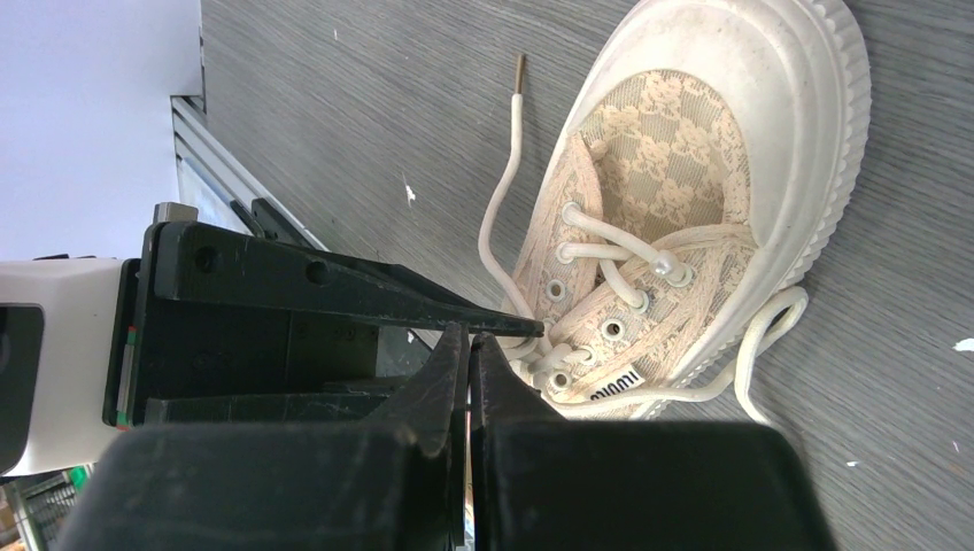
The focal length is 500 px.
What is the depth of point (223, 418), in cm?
14.5
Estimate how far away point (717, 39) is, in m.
0.136
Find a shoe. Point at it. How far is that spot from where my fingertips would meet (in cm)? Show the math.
Where the fingertips would meet: at (470, 342), depth ≈ 14.9 cm
Shoe: at (701, 172), depth ≈ 16.5 cm
Forward = object depth − fingertip depth = 16.5 − 14.9 = 1.6 cm
Right of the fingertips ≈ 7.6 cm
Down from the fingertips ≈ -5.4 cm
Total distance = √(forward² + right² + down²) = √(1.6² + 7.6² + (-5.4)²) = 9.5 cm
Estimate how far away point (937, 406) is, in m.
0.167
